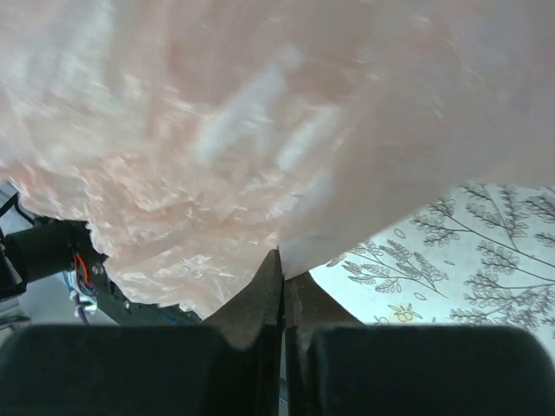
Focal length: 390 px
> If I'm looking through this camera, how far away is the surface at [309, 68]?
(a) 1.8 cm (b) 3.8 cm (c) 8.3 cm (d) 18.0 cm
d
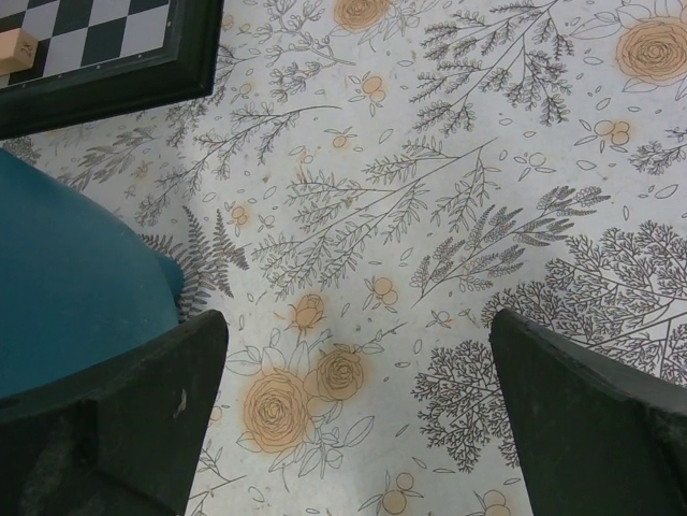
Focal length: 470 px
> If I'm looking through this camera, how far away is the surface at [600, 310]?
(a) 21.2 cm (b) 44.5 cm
a
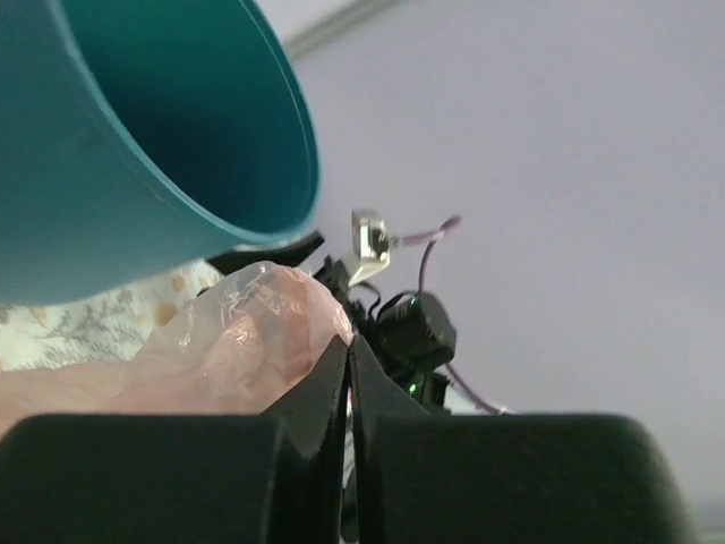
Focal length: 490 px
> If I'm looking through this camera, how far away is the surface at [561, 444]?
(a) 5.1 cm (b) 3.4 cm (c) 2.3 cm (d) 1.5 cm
b
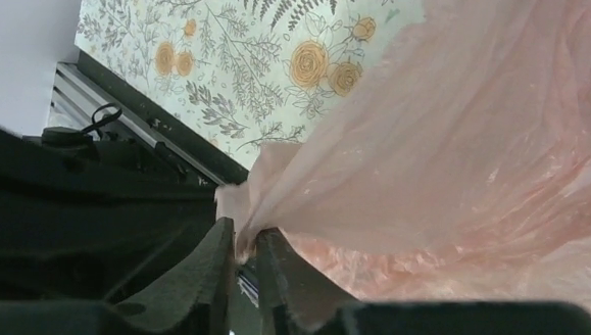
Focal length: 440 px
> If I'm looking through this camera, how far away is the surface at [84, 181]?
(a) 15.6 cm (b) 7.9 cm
a
